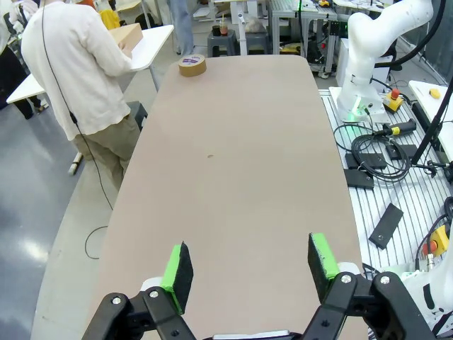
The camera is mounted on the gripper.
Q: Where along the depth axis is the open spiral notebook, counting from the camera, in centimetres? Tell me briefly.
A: I don't see the open spiral notebook anywhere in the frame.
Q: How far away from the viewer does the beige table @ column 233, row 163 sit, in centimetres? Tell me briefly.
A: The distance between the lens and the beige table @ column 233, row 163 is 67.9 centimetres.
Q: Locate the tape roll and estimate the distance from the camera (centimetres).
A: column 192, row 65, 94.8 centimetres
